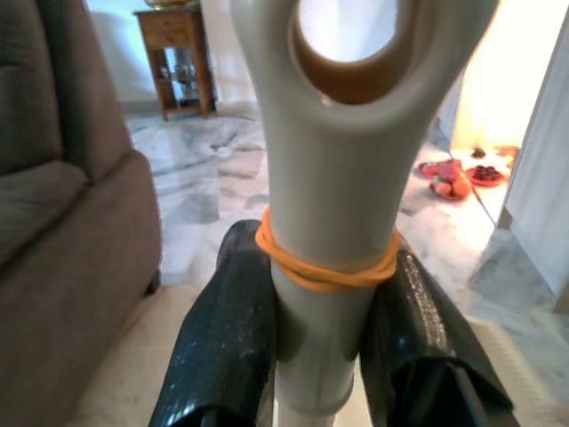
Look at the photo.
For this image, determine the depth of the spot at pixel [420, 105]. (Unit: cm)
7.4 cm
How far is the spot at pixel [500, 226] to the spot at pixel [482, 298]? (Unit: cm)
38.1 cm
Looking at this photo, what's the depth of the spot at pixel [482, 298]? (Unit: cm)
102.9 cm
